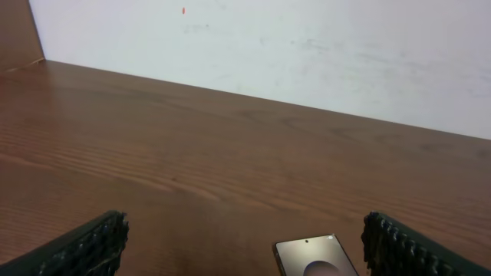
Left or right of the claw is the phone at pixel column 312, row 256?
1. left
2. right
2

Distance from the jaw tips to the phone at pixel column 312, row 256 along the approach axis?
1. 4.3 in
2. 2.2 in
1

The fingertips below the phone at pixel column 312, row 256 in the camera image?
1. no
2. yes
1

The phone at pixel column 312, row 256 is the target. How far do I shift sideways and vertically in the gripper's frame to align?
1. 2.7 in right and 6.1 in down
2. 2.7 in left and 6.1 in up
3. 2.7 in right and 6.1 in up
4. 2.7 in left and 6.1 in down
1

